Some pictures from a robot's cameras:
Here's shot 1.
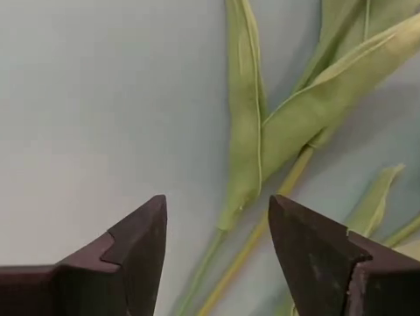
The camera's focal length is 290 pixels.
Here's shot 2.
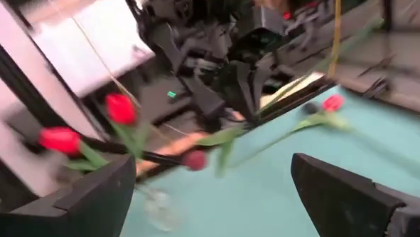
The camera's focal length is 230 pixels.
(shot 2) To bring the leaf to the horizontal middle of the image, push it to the right.
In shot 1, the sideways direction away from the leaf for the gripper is left.
